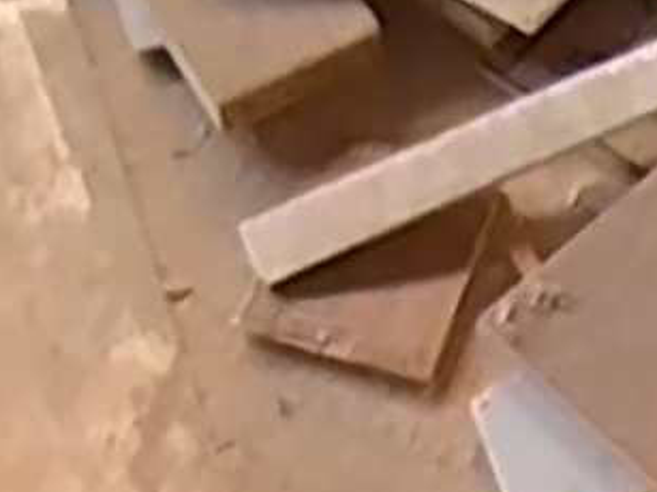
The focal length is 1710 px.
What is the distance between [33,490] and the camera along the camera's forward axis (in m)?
1.387

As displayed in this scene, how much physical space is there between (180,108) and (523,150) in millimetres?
117

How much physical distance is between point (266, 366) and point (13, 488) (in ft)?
3.028

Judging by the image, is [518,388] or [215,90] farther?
[215,90]

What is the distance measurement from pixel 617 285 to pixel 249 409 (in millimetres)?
114

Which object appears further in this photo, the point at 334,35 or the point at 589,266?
the point at 334,35

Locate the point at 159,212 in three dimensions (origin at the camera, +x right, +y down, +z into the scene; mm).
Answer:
(-52, -10, 549)

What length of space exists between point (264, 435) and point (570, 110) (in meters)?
0.134

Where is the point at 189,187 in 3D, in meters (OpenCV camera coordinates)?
(-0.043, -0.019, 0.550)

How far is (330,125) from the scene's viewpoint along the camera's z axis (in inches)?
21.67

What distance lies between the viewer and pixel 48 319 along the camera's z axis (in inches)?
57.53

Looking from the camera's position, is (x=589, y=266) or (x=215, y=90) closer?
(x=589, y=266)

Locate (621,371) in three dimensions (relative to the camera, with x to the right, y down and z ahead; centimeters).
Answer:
(8.2, 3.5, 47.4)

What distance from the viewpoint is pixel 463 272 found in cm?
51.3

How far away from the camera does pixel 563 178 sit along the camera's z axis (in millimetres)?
529

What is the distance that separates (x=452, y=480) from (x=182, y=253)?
114 millimetres

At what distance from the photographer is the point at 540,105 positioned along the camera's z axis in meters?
0.521

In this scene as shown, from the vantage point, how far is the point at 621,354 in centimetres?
47.7

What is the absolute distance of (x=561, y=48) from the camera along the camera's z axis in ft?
1.808

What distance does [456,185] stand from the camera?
0.519 metres

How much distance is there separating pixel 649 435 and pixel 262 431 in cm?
11.4
